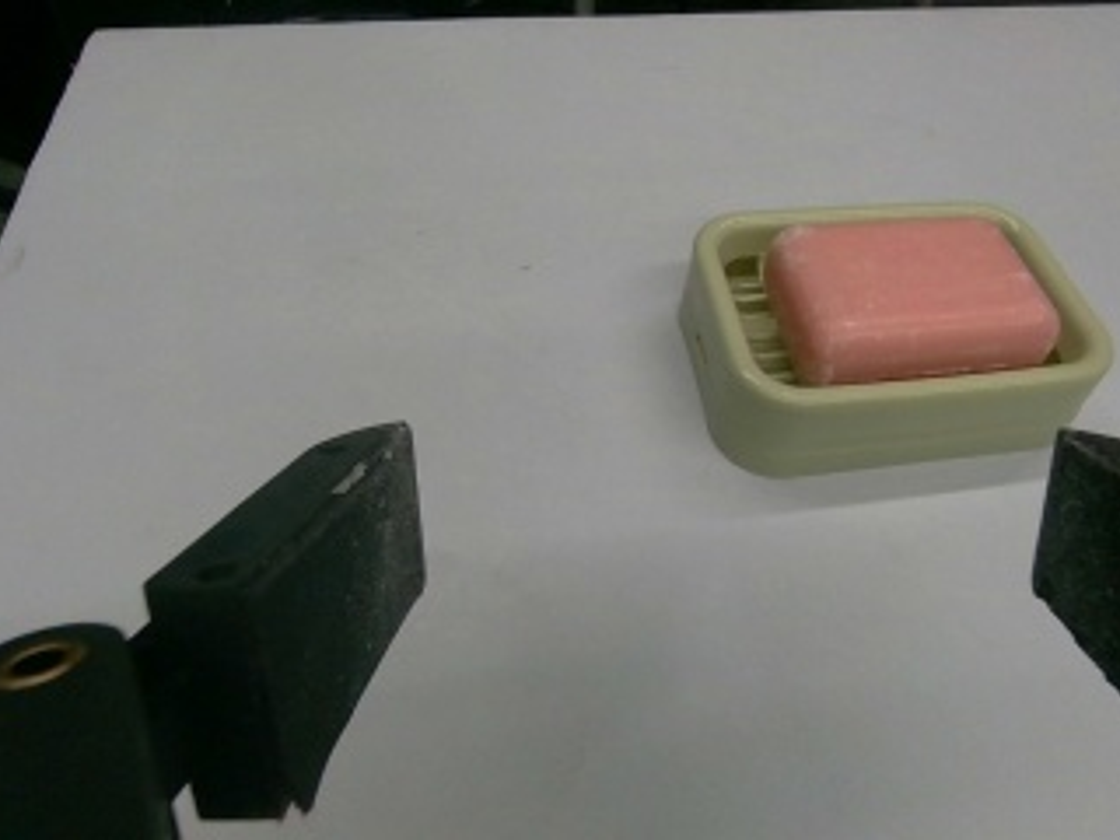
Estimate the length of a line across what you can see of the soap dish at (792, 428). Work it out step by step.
Real size ≈ 12.6 cm
Edge pixels: (690, 352), (1091, 312)
Size in the image = √((1091 − 690)² + (352 − 312)²) = 403 px
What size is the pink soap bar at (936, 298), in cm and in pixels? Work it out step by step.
Real size ≈ 7.8 cm
Edge pixels: (773, 307), (1042, 293)
Size in the image = √((1042 − 773)² + (307 − 293)²) = 269 px
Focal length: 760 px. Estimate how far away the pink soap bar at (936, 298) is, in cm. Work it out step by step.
Depth = focal length × real size / size in the image = 760 × 7.8 / 269 = 22.0 cm
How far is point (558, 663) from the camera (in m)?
0.190
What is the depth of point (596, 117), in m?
0.340
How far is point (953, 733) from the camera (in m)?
0.187
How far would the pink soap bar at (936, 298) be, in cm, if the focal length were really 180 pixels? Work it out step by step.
Depth = focal length × real size / size in the image = 180 × 7.8 / 269 = 5.2 cm
